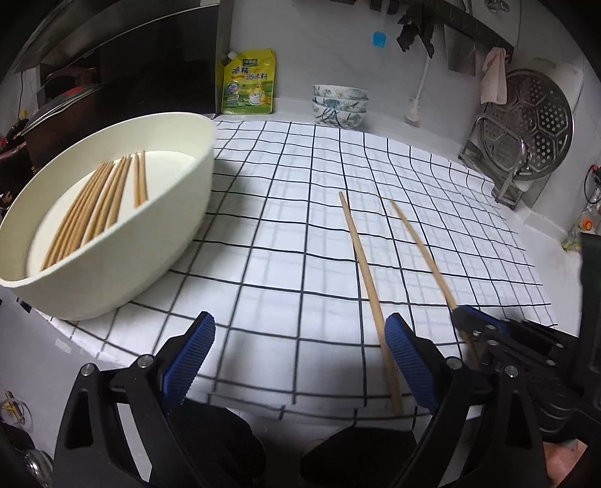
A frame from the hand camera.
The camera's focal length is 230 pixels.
camera depth of the spot at pixel column 442, row 170 = 37.5 centimeters.
range to the spot at pixel column 289, row 366 = 13.4 centimeters.
depth at the spot at pixel column 290, row 188 = 26.7 centimeters.
line length the spot at pixel column 289, row 366 to the spot at pixel column 291, row 419 = 3.7 centimeters.
estimated depth of the spot at pixel column 291, row 419 = 11.5 centimeters.
depth to the spot at pixel column 330, row 89 = 34.8 centimeters.
line length the spot at pixel column 330, row 89 to the spot at pixel column 420, row 124 = 29.5 centimeters.
the spot at pixel column 420, row 124 range from camera = 48.0 centimeters.
